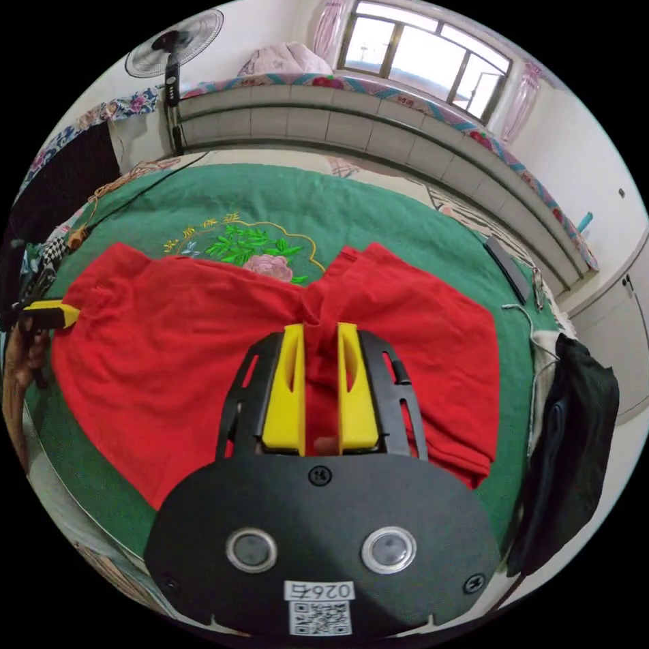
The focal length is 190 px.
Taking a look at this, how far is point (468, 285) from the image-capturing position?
29.9cm

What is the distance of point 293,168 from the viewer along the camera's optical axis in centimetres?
38.5

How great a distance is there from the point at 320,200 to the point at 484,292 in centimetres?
37.5

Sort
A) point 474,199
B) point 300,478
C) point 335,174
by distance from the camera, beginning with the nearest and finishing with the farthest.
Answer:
point 300,478 < point 335,174 < point 474,199

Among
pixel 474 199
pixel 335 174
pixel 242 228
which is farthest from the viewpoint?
pixel 474 199

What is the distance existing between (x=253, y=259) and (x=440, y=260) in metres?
0.327

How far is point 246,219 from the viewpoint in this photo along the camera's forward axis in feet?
0.960

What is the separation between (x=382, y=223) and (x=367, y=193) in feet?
0.349

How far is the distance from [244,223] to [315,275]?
0.562 ft

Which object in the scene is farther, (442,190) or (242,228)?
(442,190)

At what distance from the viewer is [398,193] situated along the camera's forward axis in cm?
39.5

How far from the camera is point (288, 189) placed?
0.336 meters

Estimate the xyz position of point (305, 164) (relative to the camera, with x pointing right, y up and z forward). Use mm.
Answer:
(-56, 471, 448)

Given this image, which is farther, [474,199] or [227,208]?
[474,199]

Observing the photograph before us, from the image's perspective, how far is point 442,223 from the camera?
366 millimetres

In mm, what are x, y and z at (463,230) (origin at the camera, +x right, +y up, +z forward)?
(355, 241, 377)

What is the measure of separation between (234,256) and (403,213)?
34.6 centimetres

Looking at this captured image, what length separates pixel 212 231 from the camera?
27.3 cm

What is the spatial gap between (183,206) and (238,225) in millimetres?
186

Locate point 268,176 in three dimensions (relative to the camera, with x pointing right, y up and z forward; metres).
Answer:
(-0.128, 0.337, 0.352)

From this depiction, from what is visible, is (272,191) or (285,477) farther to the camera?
(272,191)

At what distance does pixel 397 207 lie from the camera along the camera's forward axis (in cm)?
36.0

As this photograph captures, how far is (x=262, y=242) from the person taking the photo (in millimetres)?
270
